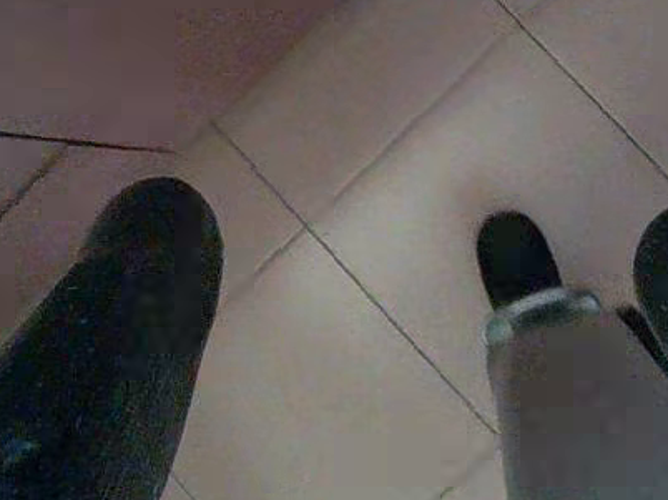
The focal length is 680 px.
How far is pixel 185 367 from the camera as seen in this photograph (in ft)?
0.283

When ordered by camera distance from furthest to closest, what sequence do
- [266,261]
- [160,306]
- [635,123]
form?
1. [266,261]
2. [635,123]
3. [160,306]

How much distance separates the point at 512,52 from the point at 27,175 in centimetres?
42.5

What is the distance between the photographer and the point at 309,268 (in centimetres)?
68.4

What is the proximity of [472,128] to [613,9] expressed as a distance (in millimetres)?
171

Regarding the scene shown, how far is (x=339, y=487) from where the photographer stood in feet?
2.302

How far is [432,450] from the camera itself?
674mm

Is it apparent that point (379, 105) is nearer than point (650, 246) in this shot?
No

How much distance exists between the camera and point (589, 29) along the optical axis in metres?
0.593

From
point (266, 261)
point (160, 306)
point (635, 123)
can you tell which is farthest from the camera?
point (266, 261)

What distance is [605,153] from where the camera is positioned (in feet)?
1.981

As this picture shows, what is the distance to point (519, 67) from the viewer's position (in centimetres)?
61.2

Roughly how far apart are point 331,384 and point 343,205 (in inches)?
7.17

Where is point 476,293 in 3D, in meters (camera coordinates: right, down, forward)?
(0.140, 0.042, 0.648)

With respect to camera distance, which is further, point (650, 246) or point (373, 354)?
point (373, 354)

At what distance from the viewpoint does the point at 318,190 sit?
0.673 meters

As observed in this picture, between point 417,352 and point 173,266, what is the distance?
602mm

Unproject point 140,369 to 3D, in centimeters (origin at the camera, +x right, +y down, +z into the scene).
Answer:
(-2.0, 1.2, 7.2)

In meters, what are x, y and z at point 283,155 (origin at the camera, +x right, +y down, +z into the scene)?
(-0.049, -0.096, 0.677)

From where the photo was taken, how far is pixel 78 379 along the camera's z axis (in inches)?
2.56

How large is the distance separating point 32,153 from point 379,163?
32.0 centimetres

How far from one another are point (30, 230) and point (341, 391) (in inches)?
12.90

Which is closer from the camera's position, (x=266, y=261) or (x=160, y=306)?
(x=160, y=306)
